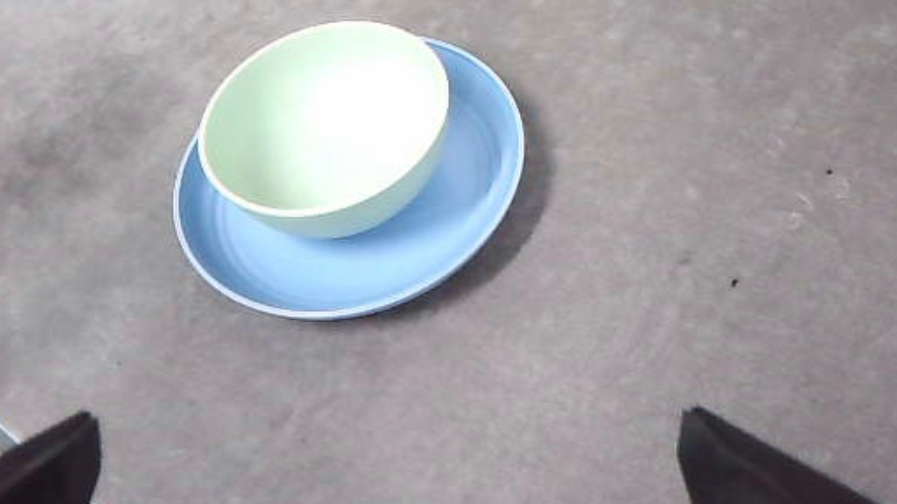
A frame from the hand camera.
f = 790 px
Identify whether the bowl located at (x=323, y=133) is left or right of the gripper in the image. Left.
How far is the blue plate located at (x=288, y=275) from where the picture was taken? 42 cm.
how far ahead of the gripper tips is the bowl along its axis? 35 cm.
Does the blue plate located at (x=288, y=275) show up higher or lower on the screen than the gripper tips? Higher.
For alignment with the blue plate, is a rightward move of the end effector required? No.
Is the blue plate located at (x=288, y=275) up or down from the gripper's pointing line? Down.
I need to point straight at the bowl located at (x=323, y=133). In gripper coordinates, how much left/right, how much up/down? Left: 4 cm, down: 3 cm.
